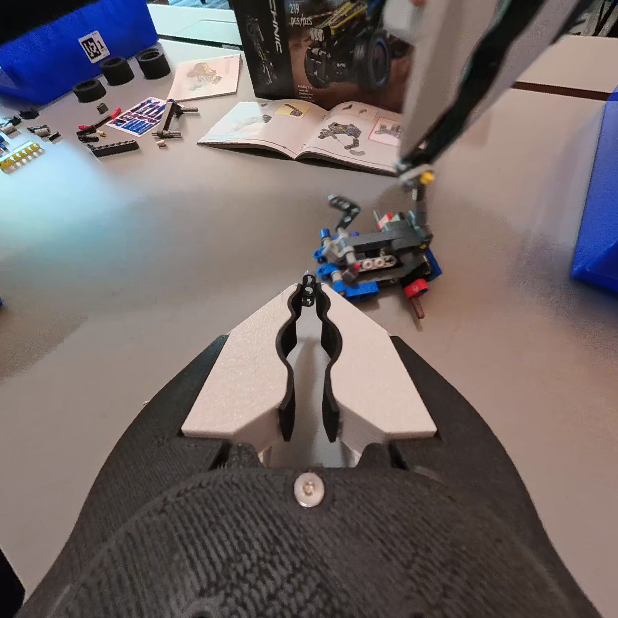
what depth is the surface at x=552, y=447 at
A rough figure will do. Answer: About 0.14 m from the camera.
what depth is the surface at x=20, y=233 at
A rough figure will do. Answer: About 0.26 m from the camera.
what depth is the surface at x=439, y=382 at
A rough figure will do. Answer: About 0.08 m from the camera.
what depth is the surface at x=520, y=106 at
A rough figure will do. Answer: About 0.29 m from the camera.
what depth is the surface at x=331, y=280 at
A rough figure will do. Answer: About 0.19 m from the camera.
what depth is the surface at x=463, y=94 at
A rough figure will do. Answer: About 0.12 m from the camera.
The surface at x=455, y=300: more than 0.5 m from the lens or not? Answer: no
